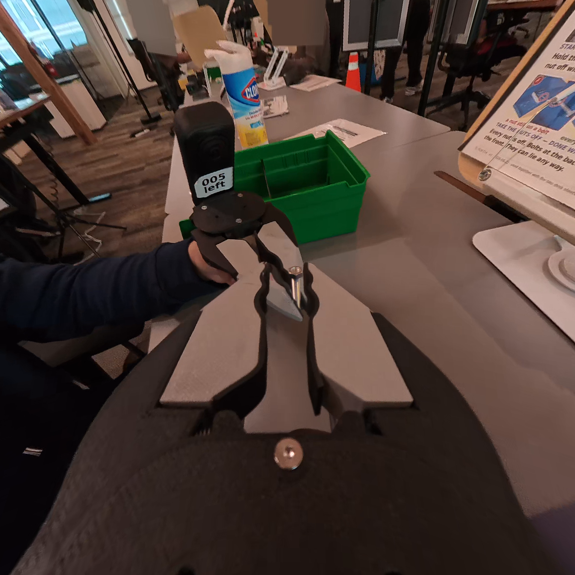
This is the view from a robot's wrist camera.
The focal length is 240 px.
**Depth comparison between the wipes canister @ (246,102) and the bolt @ (296,289): which is farther?**
wipes canister

**Depth comparison between the nut @ (295,270) and the surface at (99,290): which is farther?**
surface at (99,290)

**Depth comparison between the surface at (203,30) and the surface at (383,60): which is farther?**
surface at (383,60)

**Depth comparison between the surface at (499,328) and the surface at (65,168): which is farther?**
surface at (65,168)

**Depth comparison between the surface at (122,36) and the surface at (452,521): which is farther?**
surface at (122,36)

**what's the real distance the bolt @ (296,289) to the wipes canister @ (246,102)
Report lengths in m. Just the number.**
0.670

